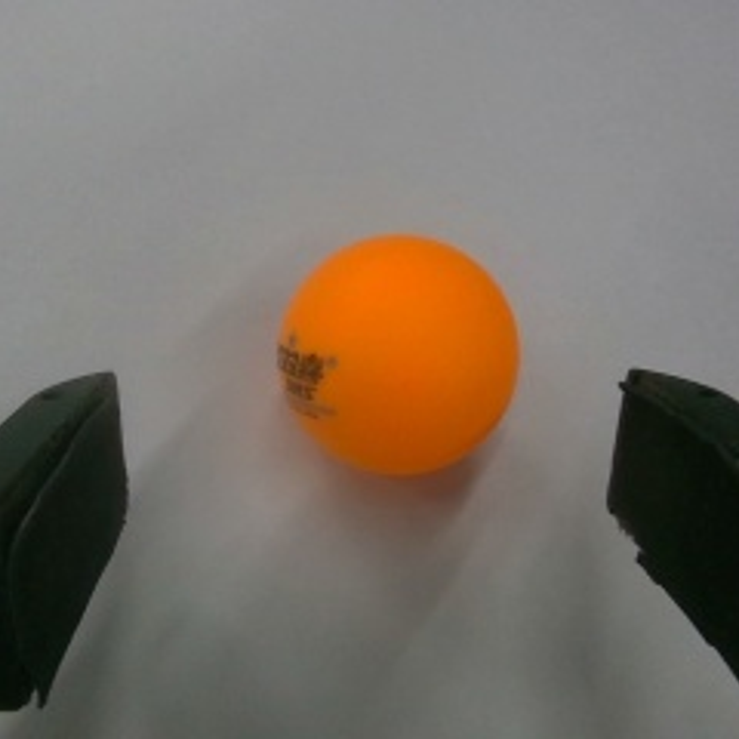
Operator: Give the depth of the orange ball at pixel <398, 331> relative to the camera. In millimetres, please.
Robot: 96 mm
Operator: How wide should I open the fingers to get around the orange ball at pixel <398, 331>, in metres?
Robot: 0.037 m
